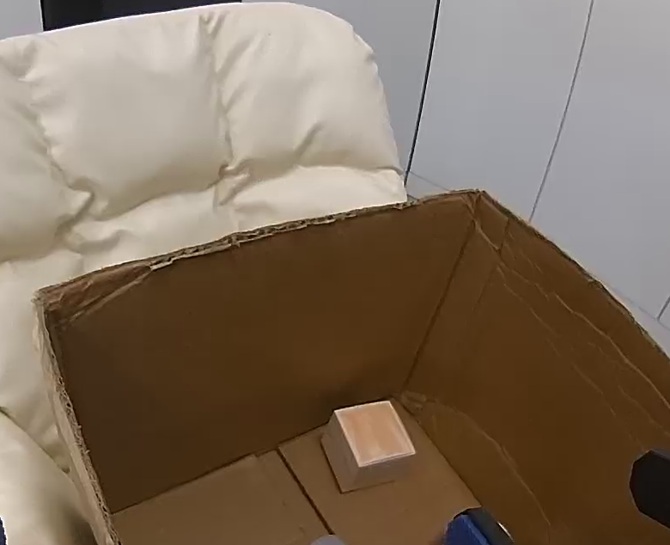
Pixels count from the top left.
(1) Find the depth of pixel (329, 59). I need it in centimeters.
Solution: Approximately 48 cm
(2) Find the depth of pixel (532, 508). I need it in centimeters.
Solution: Approximately 37 cm
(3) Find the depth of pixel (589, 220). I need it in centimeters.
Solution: Approximately 135 cm
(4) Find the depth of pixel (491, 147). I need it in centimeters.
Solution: Approximately 147 cm
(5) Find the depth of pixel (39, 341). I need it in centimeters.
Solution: Approximately 18 cm
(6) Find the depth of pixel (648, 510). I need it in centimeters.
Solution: Approximately 12 cm
